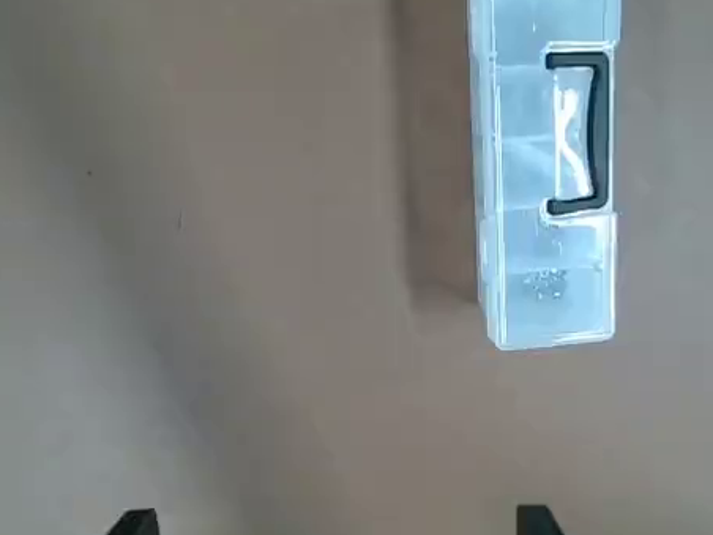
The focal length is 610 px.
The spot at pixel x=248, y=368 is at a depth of 25.9 inches.
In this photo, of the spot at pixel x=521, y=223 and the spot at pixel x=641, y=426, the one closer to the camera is the spot at pixel x=521, y=223.
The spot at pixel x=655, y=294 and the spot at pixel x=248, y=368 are 17.2 inches apart.
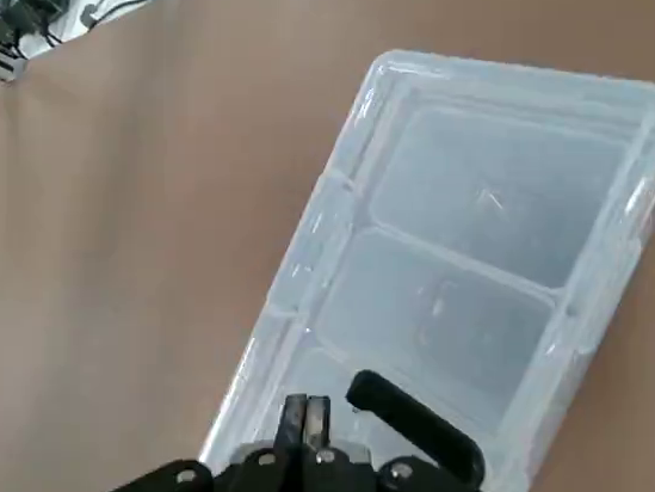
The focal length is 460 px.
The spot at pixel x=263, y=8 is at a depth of 17.2 inches.
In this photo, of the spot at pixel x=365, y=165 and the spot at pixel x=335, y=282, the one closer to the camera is the spot at pixel x=365, y=165.
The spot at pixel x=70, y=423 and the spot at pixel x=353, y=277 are 15.0 inches apart.
